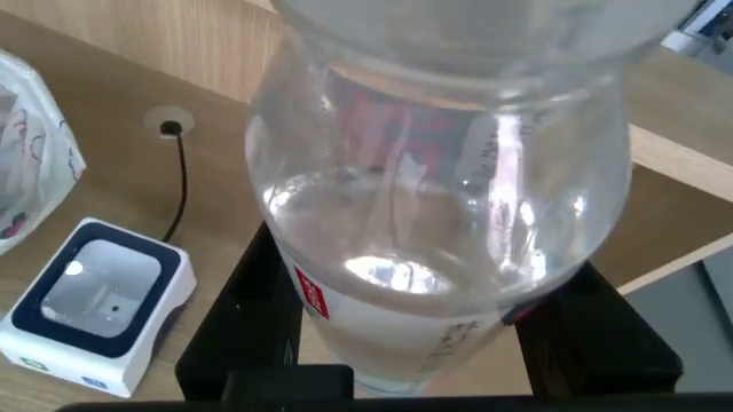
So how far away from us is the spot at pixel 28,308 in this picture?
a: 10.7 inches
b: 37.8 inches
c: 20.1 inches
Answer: a
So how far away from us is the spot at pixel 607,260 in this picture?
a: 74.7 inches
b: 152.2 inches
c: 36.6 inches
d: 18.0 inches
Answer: d
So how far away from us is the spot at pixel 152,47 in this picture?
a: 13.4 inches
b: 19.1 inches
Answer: b
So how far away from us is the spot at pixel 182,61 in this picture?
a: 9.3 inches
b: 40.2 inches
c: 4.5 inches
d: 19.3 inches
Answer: d
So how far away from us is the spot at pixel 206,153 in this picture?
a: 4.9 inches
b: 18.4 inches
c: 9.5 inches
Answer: b
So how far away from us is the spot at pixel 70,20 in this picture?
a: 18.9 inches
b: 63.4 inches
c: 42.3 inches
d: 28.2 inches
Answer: a
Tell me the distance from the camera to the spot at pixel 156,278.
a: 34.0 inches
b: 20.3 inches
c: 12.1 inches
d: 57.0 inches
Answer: c
